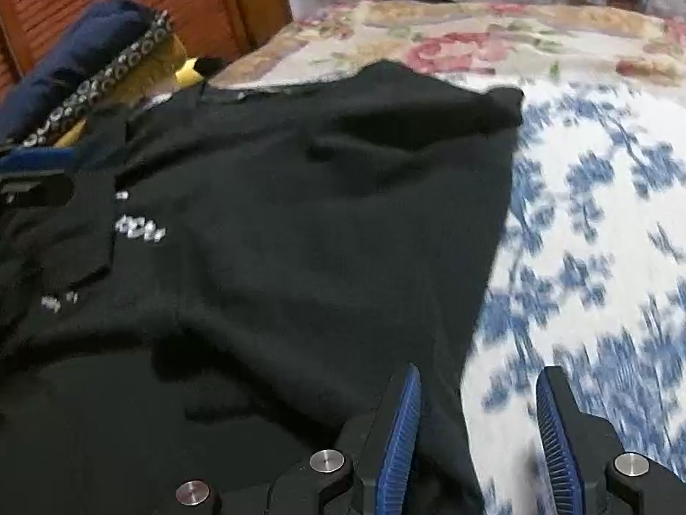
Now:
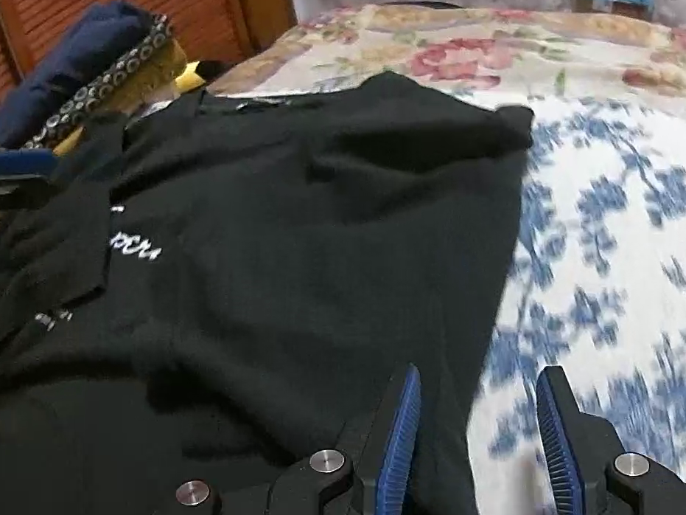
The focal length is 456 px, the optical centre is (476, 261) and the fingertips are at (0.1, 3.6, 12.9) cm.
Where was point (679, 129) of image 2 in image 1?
[667, 109]
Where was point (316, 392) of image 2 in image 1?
[316, 352]
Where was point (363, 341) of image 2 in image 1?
[362, 306]
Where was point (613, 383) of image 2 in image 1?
[602, 341]
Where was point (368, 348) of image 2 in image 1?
[367, 311]
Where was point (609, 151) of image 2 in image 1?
[596, 129]
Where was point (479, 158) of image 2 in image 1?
[471, 134]
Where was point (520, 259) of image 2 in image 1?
[511, 228]
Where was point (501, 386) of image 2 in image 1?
[493, 344]
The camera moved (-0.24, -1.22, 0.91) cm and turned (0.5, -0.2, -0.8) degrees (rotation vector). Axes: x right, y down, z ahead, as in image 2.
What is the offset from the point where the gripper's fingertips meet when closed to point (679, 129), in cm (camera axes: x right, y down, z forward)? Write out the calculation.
Same point in image 1: (667, 109)
Lens distortion: too large to triangulate
Estimated depth ≈ 26.7 cm
Right of the camera ≈ 13.3 cm
Down from the camera ≈ -8.6 cm
From the fingertips = (right, down, depth) - fingertips = (13.3, -8.6, 26.7) - (0.1, 3.6, 12.9) = (13.2, -12.2, 13.8) cm
Is that point where the fingertips would close? no
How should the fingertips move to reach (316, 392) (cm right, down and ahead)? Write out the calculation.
Same point in image 1: (316, 352)
Lens distortion: too large to triangulate
Estimated depth ≈ 15.0 cm
Right of the camera ≈ -5.7 cm
Down from the camera ≈ 4.6 cm
From the fingertips = (right, down, depth) - fingertips = (-5.7, 4.6, 15.0) - (0.1, 3.6, 12.9) = (-5.8, 1.0, 2.1) cm
Is that point where the fingertips would close? no
